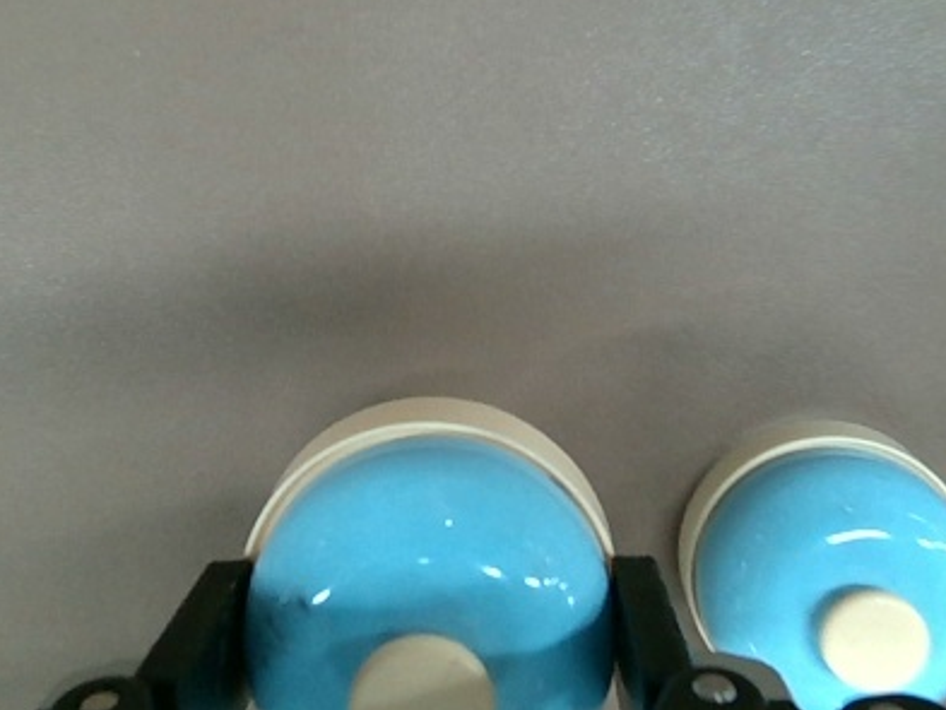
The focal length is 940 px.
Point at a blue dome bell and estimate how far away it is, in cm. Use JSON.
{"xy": [427, 643], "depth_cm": 12.2}
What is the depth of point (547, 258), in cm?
21.3
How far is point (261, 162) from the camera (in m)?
0.216
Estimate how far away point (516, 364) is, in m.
0.216
